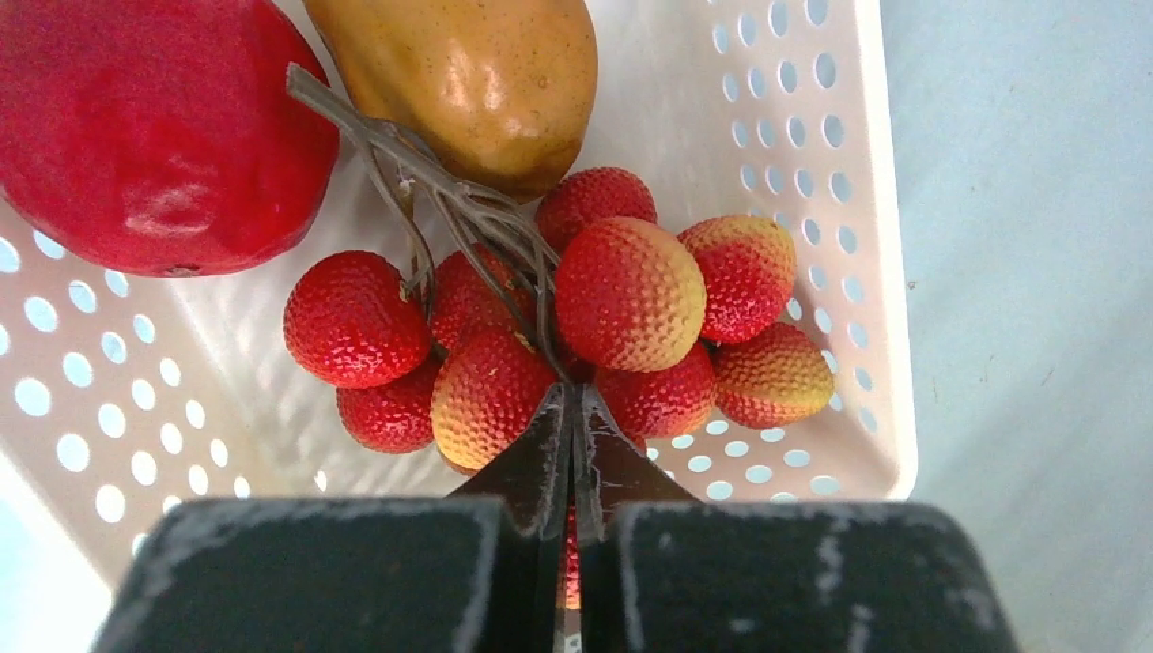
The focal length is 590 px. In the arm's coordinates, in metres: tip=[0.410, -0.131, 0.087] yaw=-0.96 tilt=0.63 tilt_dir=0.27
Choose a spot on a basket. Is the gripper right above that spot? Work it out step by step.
Basket: at (166, 408)
Going straight down, the gripper lands at: (529, 324)
Error right in the picture ≈ -0.110 m
Error up in the picture ≈ -0.009 m
Picture right, in the arm's axes = (cos(yaw), sin(yaw)) = (cos(-0.96), sin(-0.96)) = (0.574, -0.819)
Picture up, in the arm's axes = (-sin(yaw), cos(yaw)) = (0.819, 0.574)
Move = error right × picture right + error up × picture up = -0.110 × (0.574, -0.819) + (-0.009) × (0.819, 0.574) = (-0.071, 0.085) m
Goal = tip + move = (0.410, -0.131) + (-0.071, 0.085) = (0.339, -0.046) m
Distance to move = √((-0.071)² + 0.085²) = 0.111 m
Lined up (within 0.02 m)? 0.111 ≥ 0.02, so no
